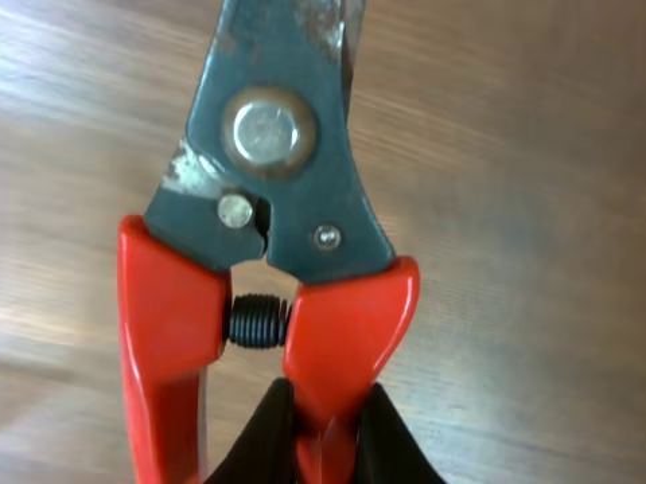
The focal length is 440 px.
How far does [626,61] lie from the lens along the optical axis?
0.179 metres

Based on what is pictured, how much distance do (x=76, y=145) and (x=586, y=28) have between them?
216mm

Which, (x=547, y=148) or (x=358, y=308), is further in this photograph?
(x=547, y=148)

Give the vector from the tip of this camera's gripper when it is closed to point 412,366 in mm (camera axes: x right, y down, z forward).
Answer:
(43, 27, 120)

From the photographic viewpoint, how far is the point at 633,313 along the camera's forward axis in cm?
21.1

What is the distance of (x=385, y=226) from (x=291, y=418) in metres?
0.129

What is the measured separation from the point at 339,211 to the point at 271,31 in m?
0.030

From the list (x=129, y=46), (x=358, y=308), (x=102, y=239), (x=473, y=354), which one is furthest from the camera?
(x=473, y=354)

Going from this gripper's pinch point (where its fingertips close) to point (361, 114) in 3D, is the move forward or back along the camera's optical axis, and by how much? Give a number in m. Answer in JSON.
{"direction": "forward", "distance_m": 0.087}

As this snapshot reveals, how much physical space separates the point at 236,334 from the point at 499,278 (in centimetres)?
16.0

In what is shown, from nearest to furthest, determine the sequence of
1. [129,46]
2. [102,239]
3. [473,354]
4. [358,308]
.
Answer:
[358,308], [129,46], [102,239], [473,354]

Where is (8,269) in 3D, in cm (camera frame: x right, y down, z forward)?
(-14.1, 1.2, 19.6)

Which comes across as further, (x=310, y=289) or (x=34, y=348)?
(x=34, y=348)

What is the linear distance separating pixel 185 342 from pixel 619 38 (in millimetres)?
205

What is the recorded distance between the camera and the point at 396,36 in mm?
174

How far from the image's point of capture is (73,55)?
17.3cm

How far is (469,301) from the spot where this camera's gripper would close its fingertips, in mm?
131

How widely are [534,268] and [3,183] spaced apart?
0.239 m

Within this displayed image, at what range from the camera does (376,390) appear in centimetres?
8.4

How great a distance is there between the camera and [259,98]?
68mm

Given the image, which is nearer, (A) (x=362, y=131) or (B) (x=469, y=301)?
(A) (x=362, y=131)

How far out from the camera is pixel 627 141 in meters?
0.188

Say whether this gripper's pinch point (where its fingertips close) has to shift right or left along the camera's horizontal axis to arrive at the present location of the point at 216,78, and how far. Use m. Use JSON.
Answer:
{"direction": "left", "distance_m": 0.017}

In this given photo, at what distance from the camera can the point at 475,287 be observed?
0.204 m

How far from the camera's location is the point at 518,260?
0.661ft

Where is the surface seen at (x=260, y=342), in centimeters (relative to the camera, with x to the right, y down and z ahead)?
(-1.1, 1.8, 7.8)

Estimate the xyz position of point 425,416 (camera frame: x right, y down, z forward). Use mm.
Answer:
(53, 89, 223)
